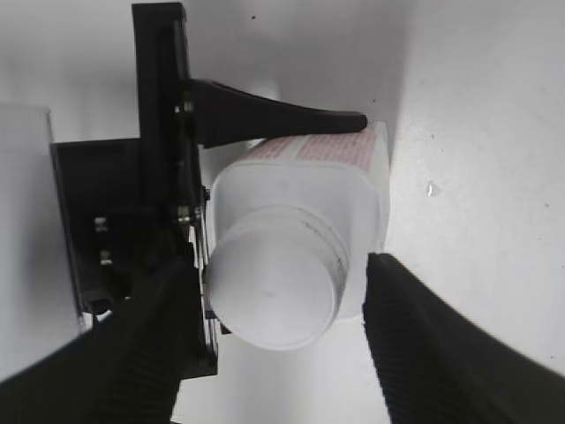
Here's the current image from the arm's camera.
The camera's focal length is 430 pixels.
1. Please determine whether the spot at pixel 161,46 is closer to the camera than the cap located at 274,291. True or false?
False
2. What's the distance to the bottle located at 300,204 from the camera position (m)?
0.118 m, roughly.
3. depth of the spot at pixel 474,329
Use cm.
8.2 cm, roughly.
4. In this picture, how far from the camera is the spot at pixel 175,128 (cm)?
The depth is 15.7 cm.
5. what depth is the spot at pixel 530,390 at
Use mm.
62 mm or so.
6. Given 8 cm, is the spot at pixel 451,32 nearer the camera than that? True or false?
False
